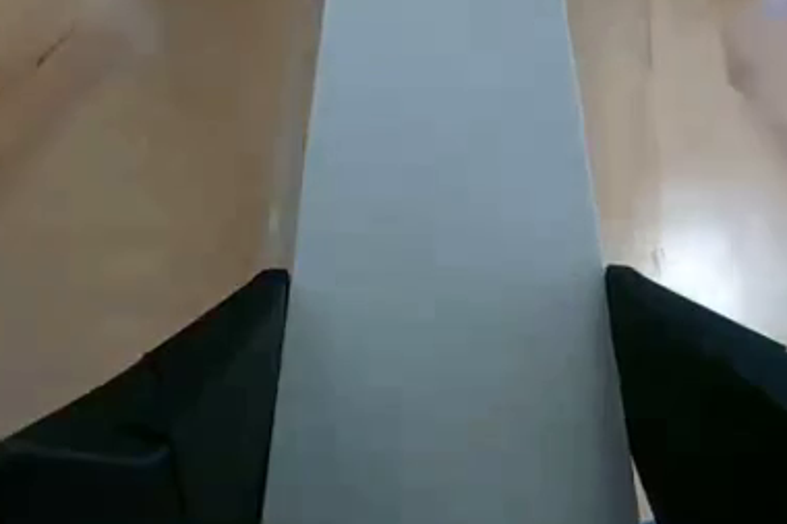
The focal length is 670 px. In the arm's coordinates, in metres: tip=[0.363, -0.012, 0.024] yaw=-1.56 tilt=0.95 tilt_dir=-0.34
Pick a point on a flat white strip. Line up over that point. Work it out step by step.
Flat white strip: at (444, 216)
Where the gripper would land: (467, 309)
Offset right in the picture ≈ -0.011 m
Offset up in the picture ≈ 0.010 m
Picture right, in the arm's axes = (cos(yaw), sin(yaw)) = (cos(-1.56), sin(-1.56)) = (0.011, -1.000)
Picture up, in the arm's axes = (-sin(yaw), cos(yaw)) = (1.000, 0.011)
Move = offset right * picture right + offset up * picture up = -0.011 * (0.011, -1.000) + 0.010 * (1.000, 0.011) = (0.010, 0.011) m
Goal = tip + move = (0.363, -0.012) + (0.010, 0.011) = (0.373, -0.001) m
Length of the move = sqrt(0.010^2 + 0.011^2) = 0.015 m
Already lined up (within 0.02 m)? 0.015 < 0.02, so yes
